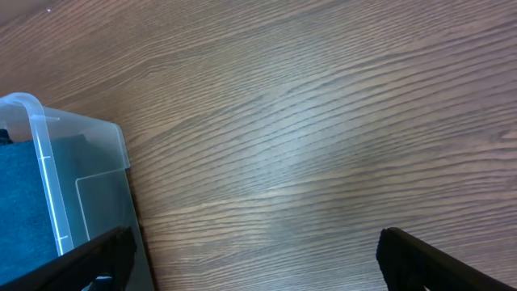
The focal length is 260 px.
(1) The container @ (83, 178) — left of the gripper or not?
Solution: Yes.
(2) How far does the container lie from the point of view of this shot?
Solution: 11.9in.
